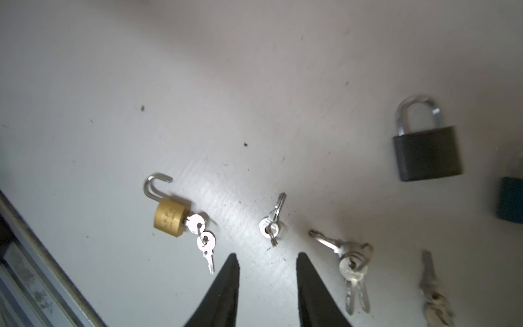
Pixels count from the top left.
Input: Out of the black padlock at x=427, y=153 and the key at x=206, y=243, which is closer to where the gripper's fingertips are?
[A] the black padlock
[B] the key
Output: B
Input: Can you tell if your hand is to the left of the long-shackle brass padlock at x=171, y=211?
[A] No
[B] Yes
Output: A
Input: To drag the long-shackle brass padlock at x=171, y=211 across to the black padlock at x=427, y=153, does it go up or down in the image?
[A] up
[B] down
Output: A
Input: Would the fingertips overshoot the level of the long-shackle brass padlock at x=171, y=211 were the gripper moved 3 centimetres forward along its axis?
[A] Yes
[B] No
Output: B
